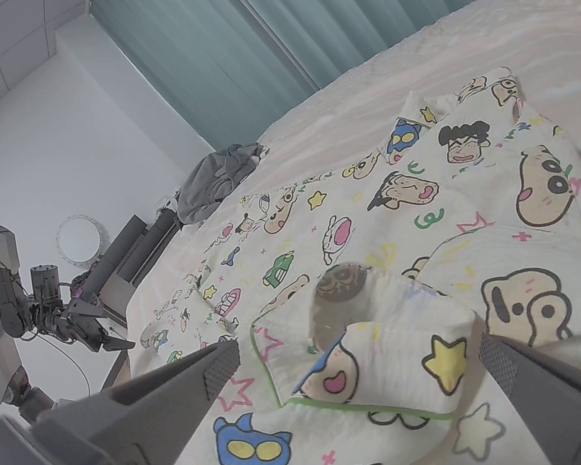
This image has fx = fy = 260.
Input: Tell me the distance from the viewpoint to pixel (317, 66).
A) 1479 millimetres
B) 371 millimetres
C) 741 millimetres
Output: A
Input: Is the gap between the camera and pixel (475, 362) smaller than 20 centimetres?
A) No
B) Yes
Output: B
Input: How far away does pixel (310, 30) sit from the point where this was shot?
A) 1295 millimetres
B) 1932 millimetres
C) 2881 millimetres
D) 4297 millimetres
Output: A
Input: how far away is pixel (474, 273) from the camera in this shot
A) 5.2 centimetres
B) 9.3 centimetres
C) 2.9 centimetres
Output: B
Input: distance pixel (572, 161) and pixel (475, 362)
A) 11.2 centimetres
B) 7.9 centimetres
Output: A
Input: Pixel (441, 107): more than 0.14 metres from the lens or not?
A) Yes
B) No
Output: A
